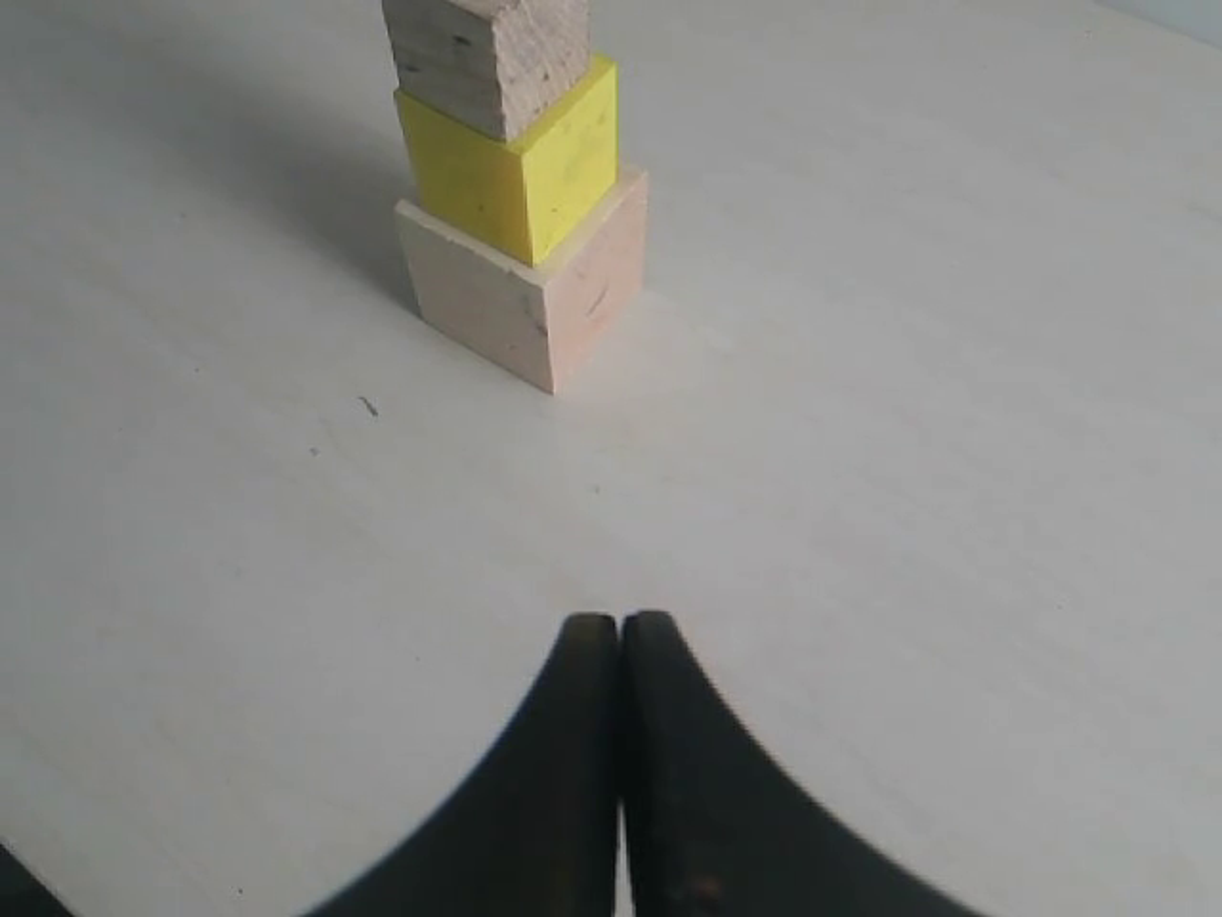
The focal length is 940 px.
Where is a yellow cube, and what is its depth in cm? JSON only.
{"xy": [520, 191], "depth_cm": 34.6}
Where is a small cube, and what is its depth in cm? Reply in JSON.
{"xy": [489, 62], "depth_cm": 30.5}
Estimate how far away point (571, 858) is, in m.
0.067
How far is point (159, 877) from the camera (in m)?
0.339
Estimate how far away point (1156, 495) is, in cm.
41.6
